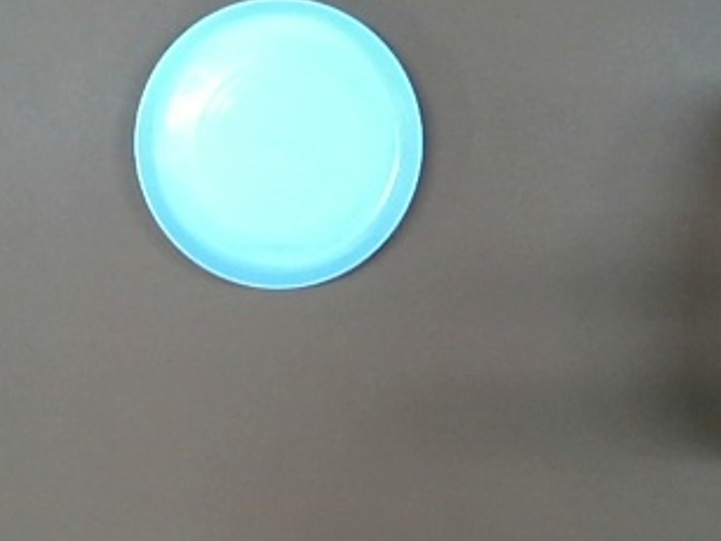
distance from the surface at (618, 219) to the surface at (360, 452) in centimeters?
23.4 cm

From the camera, how far is the surface at (414, 337) in centimeters?
62.3 cm

Work out how far the surface at (520, 457) is from the camera's viewpoint. Use centimeters.
63.5 cm

Range to the surface at (268, 52) in centimeters?
58.7 cm

